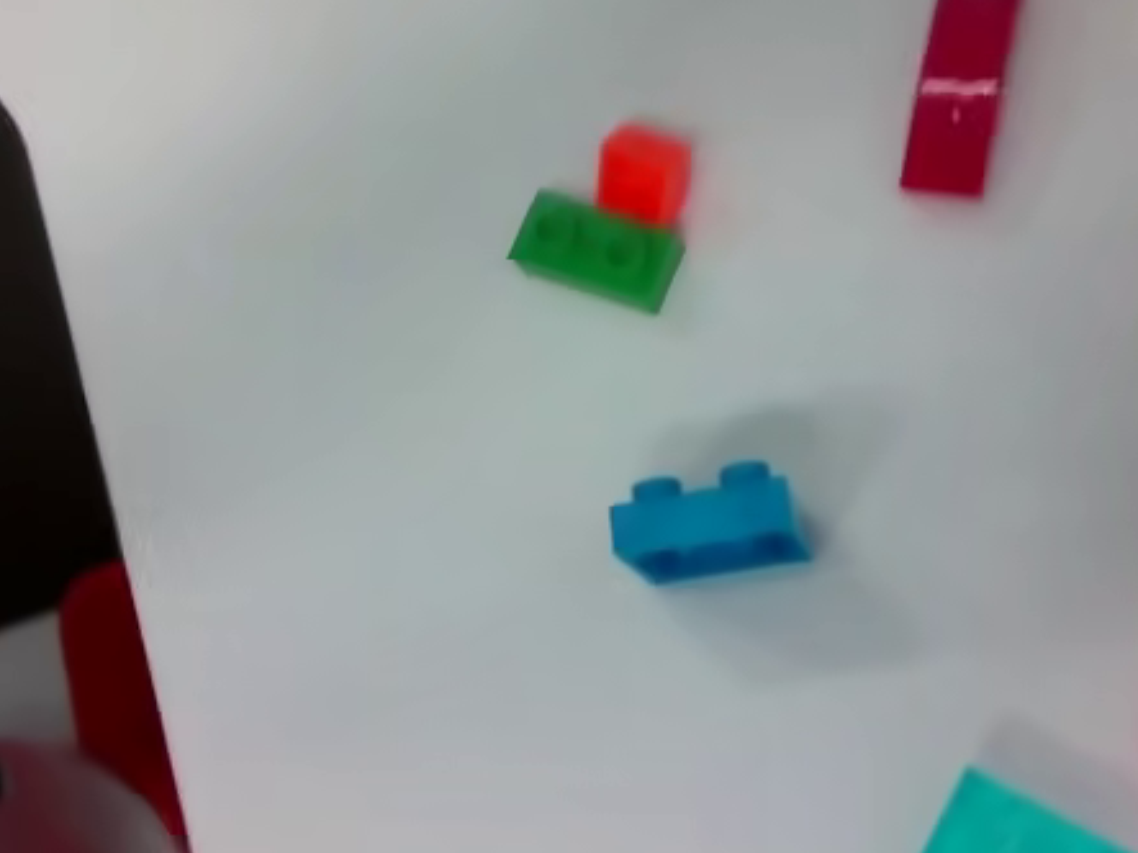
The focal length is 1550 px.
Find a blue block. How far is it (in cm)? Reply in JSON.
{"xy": [710, 527], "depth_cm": 26.9}
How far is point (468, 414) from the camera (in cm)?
32.1
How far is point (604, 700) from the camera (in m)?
0.296
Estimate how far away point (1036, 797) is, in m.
0.271
